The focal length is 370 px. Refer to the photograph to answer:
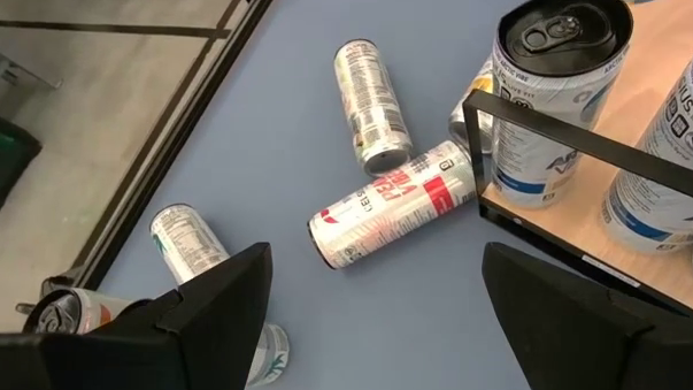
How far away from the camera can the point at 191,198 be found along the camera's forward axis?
1.572 ft

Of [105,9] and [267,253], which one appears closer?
[267,253]

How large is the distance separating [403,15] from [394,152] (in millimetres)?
233

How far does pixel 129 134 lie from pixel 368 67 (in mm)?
2094

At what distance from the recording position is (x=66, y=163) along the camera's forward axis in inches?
84.64

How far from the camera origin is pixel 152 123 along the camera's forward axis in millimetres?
2042

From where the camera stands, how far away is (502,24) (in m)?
0.17

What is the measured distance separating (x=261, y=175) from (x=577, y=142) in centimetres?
35.6

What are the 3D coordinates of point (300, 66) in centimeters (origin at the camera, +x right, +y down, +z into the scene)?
(-6.3, -17.7, 51.0)

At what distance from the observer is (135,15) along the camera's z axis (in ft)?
8.48

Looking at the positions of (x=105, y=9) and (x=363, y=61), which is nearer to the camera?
(x=363, y=61)

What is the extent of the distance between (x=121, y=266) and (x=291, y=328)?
0.26 meters

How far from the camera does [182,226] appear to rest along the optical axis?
37.9 centimetres

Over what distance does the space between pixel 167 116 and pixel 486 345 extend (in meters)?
2.11

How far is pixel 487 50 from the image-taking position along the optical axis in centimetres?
41.5

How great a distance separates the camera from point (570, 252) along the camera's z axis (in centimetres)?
28.4

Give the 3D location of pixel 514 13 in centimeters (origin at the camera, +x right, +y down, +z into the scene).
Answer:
(7.7, -8.4, 17.1)

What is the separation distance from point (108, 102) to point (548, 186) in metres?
2.62

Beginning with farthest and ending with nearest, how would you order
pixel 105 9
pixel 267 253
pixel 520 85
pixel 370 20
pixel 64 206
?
pixel 105 9 > pixel 64 206 > pixel 370 20 > pixel 520 85 > pixel 267 253

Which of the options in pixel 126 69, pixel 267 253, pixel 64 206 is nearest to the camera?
pixel 267 253

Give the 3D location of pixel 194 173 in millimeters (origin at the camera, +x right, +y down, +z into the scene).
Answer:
(-203, -29, 495)

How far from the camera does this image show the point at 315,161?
0.44 metres

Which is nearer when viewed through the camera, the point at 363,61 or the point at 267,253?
the point at 267,253
